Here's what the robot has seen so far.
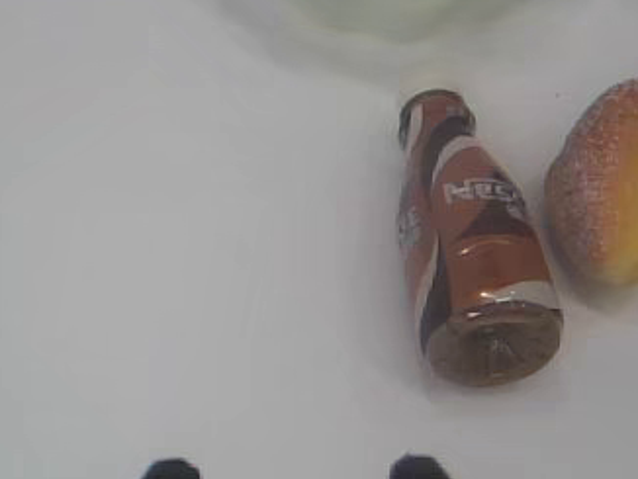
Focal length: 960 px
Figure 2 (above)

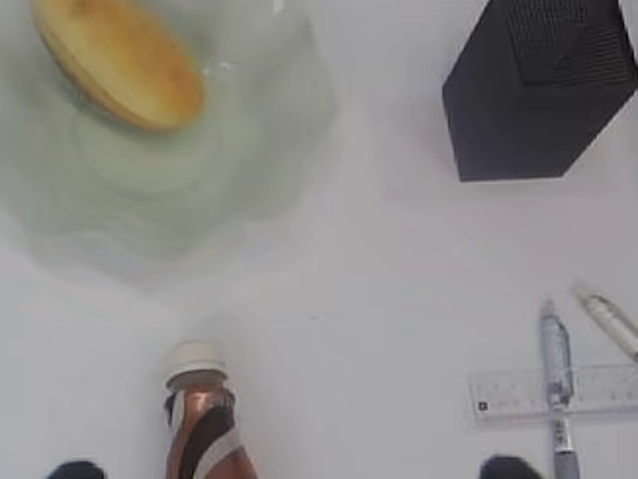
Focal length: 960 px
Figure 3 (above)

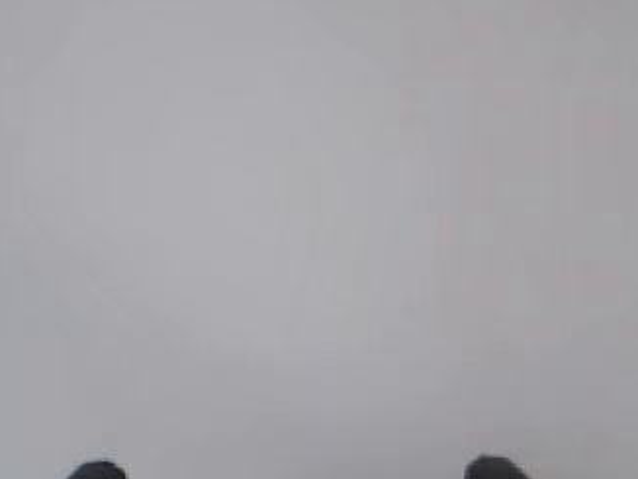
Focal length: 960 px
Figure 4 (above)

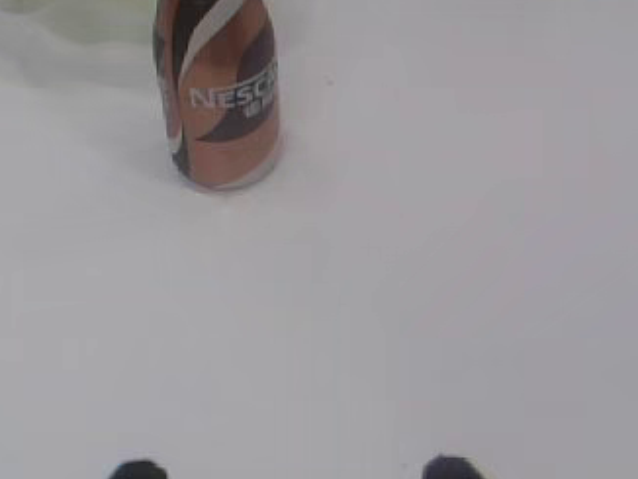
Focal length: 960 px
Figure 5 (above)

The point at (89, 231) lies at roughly 18.1 inches from the camera.
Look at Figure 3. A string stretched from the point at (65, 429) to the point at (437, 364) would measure 8.6 inches.
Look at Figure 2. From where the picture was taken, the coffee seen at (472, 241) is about 15.4 inches away.
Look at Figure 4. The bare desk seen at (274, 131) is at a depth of 13.4 inches.
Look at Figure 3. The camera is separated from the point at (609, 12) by 22.7 inches.
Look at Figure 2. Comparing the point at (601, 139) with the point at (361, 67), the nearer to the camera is the point at (601, 139).
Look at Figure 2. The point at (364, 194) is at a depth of 19.2 inches.
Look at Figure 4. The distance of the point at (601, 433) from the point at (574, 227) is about 2.7 inches.
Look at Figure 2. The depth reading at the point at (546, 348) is 15.4 inches.
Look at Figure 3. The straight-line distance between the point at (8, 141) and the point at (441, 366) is 11.2 inches.
